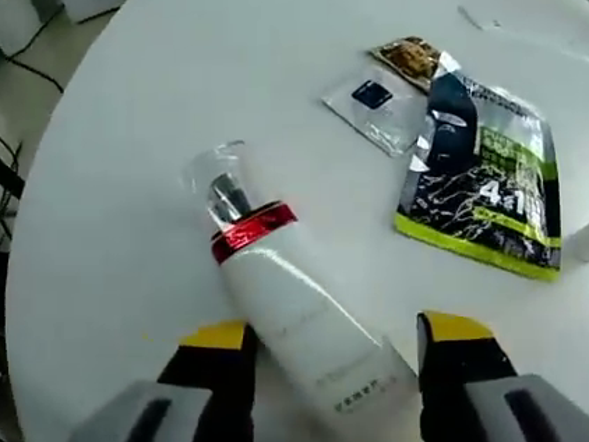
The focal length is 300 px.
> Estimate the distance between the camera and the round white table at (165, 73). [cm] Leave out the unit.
20.3
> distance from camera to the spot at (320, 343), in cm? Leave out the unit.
9.8
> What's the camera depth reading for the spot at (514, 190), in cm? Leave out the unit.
14.9
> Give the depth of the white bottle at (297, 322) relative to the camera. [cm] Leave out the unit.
10.1
